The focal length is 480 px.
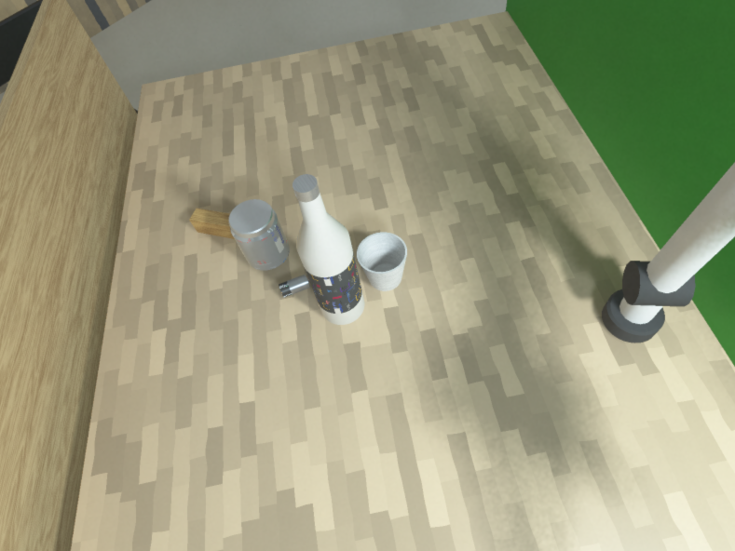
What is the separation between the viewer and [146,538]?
65.6cm

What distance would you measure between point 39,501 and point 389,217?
719 millimetres

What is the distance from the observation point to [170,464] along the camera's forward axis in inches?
27.83

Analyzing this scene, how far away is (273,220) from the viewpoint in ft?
2.652

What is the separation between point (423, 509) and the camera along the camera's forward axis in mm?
638

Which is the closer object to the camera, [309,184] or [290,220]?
[309,184]

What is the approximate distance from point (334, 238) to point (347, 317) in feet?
0.627

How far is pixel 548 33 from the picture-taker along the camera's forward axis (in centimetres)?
105.2

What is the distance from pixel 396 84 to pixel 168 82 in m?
0.598

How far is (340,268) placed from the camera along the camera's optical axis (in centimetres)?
67.0

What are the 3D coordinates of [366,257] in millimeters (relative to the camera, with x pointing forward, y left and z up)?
(819, 2, 31)

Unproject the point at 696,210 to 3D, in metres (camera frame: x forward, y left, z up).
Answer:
(0.520, -0.359, 0.071)

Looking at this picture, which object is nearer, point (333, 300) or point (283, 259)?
point (333, 300)

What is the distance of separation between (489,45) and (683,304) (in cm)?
82.2

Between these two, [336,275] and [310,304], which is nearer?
[336,275]

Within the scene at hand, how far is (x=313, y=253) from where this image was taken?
2.097 feet

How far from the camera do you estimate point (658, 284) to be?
0.621m
